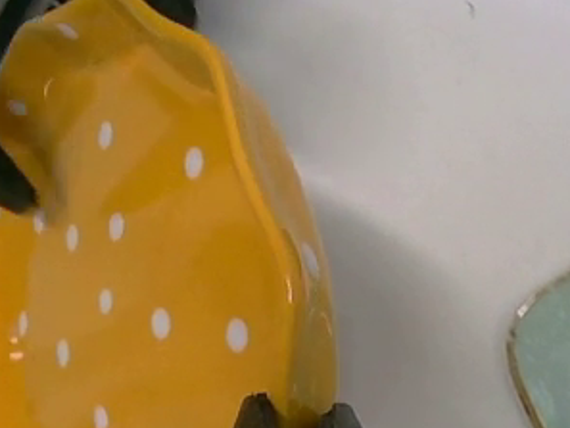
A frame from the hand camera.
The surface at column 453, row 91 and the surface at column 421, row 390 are 14.8cm apart.
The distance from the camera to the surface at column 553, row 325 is 31.4cm.
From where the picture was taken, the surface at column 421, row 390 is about 34.0cm away.
